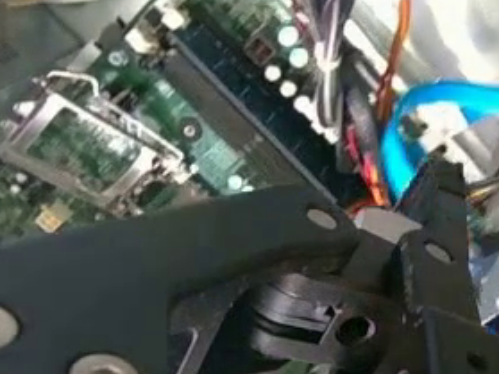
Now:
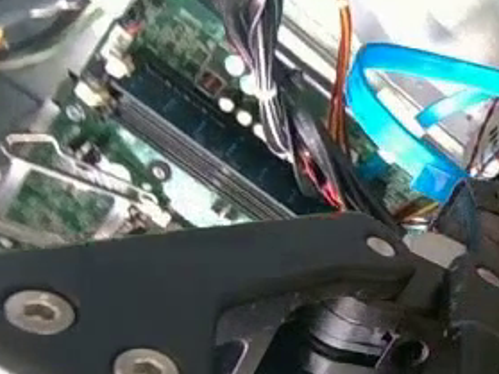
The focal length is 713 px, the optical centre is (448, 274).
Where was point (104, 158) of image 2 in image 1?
[138, 108]
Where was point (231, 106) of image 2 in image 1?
[277, 75]
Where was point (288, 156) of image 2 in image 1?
[331, 131]
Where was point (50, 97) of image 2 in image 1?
[93, 40]
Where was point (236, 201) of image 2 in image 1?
[262, 169]
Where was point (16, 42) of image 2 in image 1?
out of view
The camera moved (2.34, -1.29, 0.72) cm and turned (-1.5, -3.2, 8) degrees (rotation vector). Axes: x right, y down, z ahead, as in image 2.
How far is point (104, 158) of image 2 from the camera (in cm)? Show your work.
In image 1: (138, 108)
Lens distortion: small
Without the rotation = (138, 108) rotated by (1.5, 3.2, -8) degrees = (162, 134)
Shift in x = 162 - 104 = 58 px
Pixels from centre = 162 - 448 = -286 px
Depth = (focal length · move right - pixels from centre · move ahead) / shift = (713 · 2.34 - (-286) · 0.72) / 58 = (1668.42 - (-205.92)) / 58 = 1874.34 / 58 = 32.3 cm
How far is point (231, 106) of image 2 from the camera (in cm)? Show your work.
In image 1: (277, 75)
Lens distortion: small
Without the rotation = (277, 75) rotated by (1.5, 3.2, -8) degrees = (290, 80)
Shift in x = 290 - 231 = 59 px
Pixels from centre = 290 - 448 = -158 px
Depth = (focal length · move right - pixels from centre · move ahead) / shift = (713 · 2.34 - (-158) · 0.72) / 59 = (1668.42 - (-113.76)) / 59 = 1782.18 / 59 = 30.2 cm
